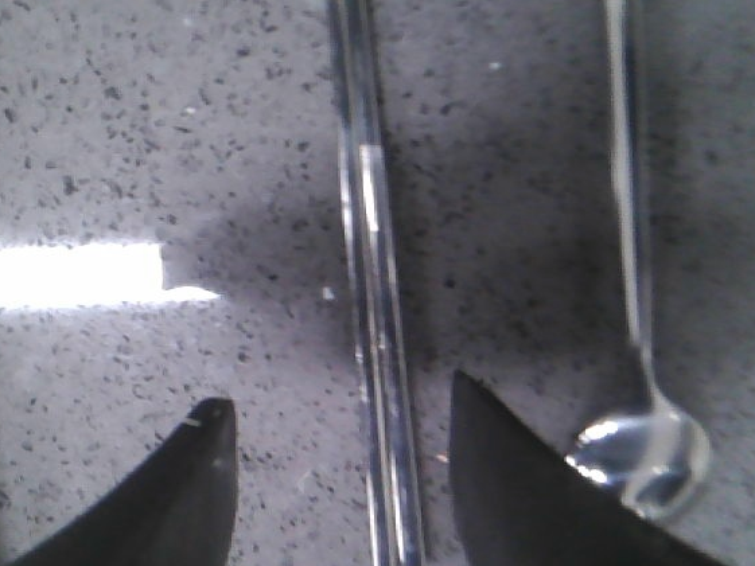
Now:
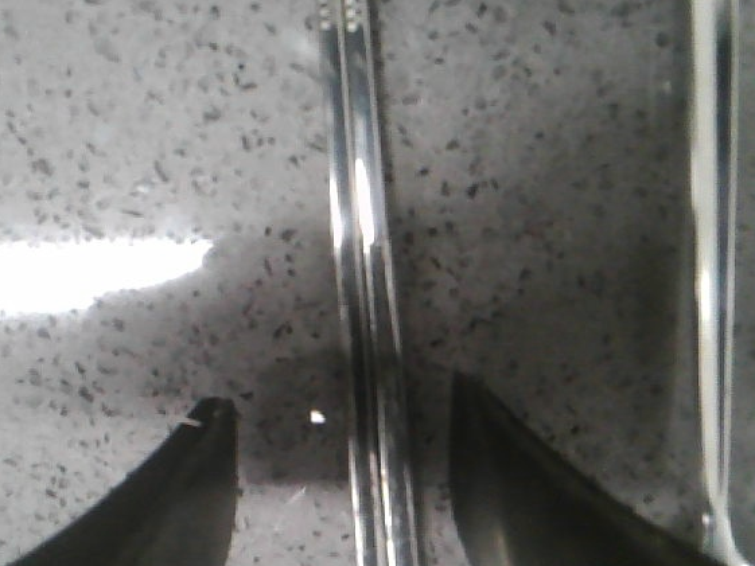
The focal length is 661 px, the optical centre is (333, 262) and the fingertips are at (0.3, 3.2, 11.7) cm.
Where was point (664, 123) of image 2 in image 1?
[590, 54]
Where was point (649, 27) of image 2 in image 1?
out of view
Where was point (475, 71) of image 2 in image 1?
[444, 16]
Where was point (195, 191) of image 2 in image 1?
[231, 111]
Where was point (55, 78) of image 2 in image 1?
[123, 24]
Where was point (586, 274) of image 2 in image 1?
[534, 176]
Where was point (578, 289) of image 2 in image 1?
[528, 188]
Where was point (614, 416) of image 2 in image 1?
[561, 291]
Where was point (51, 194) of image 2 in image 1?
[120, 114]
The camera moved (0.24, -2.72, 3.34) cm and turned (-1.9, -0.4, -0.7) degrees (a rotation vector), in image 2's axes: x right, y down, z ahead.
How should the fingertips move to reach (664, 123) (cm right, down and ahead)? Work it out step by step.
Match in image 1: (590, 54)
Lens distortion: small
Corrected for the turn = (590, 54) rotated by (1.9, 0.4, 0.7) degrees = (601, 32)
Shift in y = 32 - 123 = -91 px
Pixels from centre = 32 - 262 = -230 px
Depth = (focal length · move down - pixels from centre · move ahead) / shift = (661 · (-2.72) - (-230) · 3.34) / (-91) = (-1797.92 - (-768.2)) / (-91) = -1029.72 / (-91) = 11.3 cm
Right of the camera = (x - centre x) · depth / focal length = (664 - 333) · 11.3 / 661 = 5.7 cm
Down from the camera = (y - centre y) · depth / focal length = (123 - 262) · 11.3 / 661 = -2.4 cm
From the fingertips = (right, down, depth) - fingertips = (5.7, -2.4, 11.3) - (0.3, 3.2, 11.7) = (5.4, -5.6, -0.4) cm
Between the fingers? no
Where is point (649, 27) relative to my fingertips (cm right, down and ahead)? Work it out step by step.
Match in image 1: out of view, so can't triangulate
Depth by eye ≈ 11.2 cm
Right of the camera = (x - centre x) · depth / focal length = (649 - 333) · 11.2 / 661 = 5.4 cm
Down from the camera = (y - centre y) · depth / focal length = (27 - 262) · 11.2 / 661 = -4.0 cm
From the fingertips = (right, down, depth) - fingertips = (5.4, -4.0, 11.2) - (0.3, 3.2, 11.7) = (5.1, -7.2, -0.5) cm
Between the fingers? no
